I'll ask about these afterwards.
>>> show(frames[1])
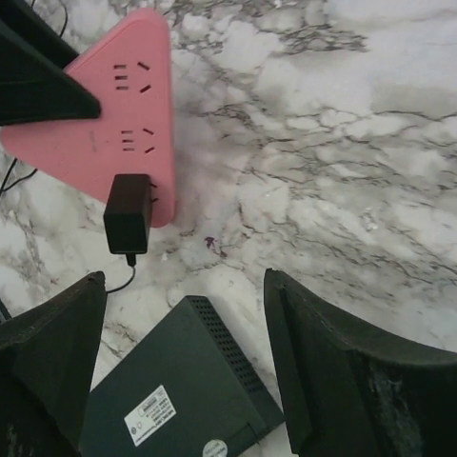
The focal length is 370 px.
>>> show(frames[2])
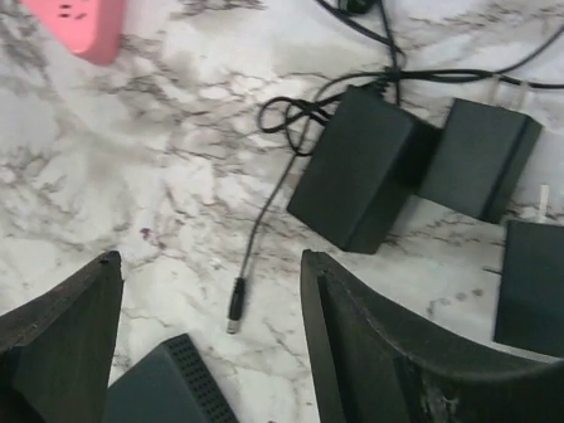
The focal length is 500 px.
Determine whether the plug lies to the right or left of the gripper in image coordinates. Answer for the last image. Right.
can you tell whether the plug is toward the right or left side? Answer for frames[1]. Left.
